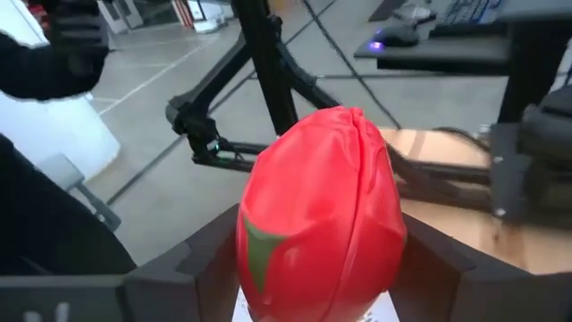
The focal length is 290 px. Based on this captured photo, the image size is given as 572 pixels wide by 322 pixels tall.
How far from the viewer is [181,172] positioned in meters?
2.15

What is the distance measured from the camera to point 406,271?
80 millimetres

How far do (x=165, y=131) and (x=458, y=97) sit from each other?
96.89 inches

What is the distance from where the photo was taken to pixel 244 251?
3.01 inches

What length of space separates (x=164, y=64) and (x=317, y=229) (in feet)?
15.90

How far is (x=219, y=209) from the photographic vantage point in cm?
174.5

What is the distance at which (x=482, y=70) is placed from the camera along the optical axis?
62.8 cm

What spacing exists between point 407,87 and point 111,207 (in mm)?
2440

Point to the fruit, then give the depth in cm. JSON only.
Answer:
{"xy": [259, 241], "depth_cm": 7.1}

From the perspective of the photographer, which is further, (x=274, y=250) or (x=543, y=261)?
(x=543, y=261)

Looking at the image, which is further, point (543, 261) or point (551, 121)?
point (543, 261)

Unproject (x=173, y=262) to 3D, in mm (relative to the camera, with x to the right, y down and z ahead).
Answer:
(-24, 21, 62)

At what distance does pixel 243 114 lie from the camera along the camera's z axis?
8.788 ft

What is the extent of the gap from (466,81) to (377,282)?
2.62 m

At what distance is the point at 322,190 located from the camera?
0.230ft

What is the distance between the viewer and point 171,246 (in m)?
1.62

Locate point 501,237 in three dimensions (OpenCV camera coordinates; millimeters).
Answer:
(290, 99, 381)
